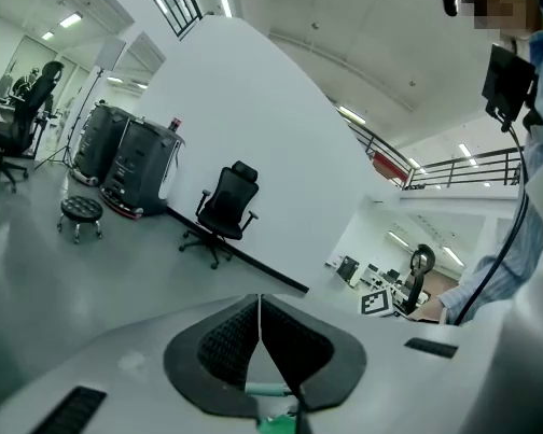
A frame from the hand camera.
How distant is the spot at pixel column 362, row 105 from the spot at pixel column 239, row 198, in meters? 6.45 m
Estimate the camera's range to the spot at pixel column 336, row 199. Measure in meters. 2.13 m
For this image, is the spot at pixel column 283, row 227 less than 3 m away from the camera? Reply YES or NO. YES
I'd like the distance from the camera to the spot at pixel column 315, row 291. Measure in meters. 2.54 m
